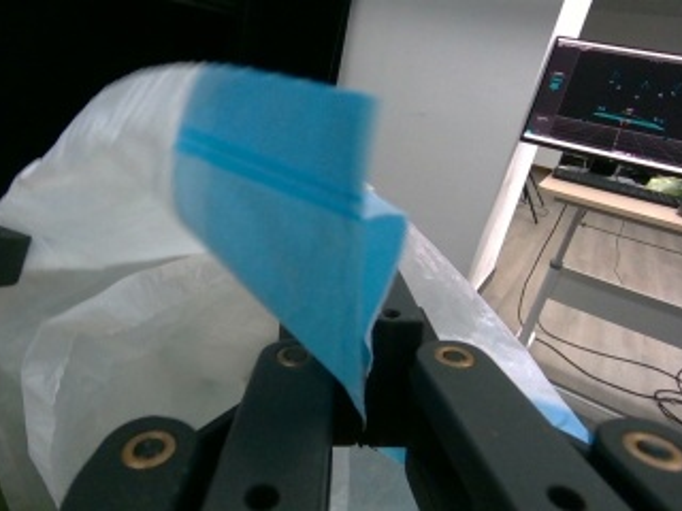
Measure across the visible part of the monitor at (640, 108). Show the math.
Real span ≈ 35.3 cm
Opposite edges: (632, 165), (650, 51)
Apparent span = √((650 - 632)² + (165 - 51)²) = 115 px
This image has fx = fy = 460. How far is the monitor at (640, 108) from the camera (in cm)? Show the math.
Distance from the camera = focal length × real span / apparent span = 460 × 35.3 / 115 = 141.2 cm
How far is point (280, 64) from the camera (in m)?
1.560
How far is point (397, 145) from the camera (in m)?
1.838
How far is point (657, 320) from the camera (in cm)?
161.9
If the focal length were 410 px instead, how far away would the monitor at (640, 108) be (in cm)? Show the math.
Distance from the camera = focal length × real span / apparent span = 410 × 35.3 / 115 = 125.9 cm
